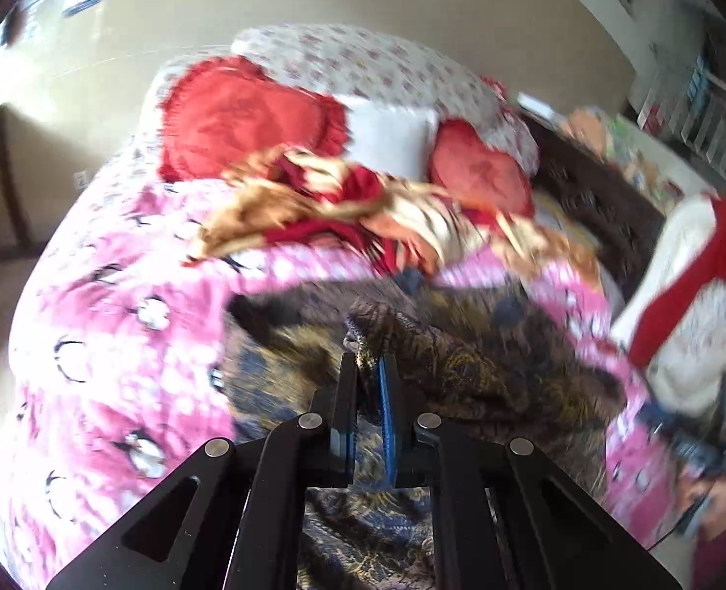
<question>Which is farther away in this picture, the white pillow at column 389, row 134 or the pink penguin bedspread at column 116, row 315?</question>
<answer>white pillow</answer>
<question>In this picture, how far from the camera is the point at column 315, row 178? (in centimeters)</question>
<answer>35.4</answer>
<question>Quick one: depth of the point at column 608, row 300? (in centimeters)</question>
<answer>55.2</answer>
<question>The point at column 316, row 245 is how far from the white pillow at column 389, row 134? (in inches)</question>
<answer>19.3</answer>
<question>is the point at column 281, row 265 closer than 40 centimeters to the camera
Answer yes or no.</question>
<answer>yes</answer>
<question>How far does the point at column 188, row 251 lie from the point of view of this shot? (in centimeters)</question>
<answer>27.4</answer>
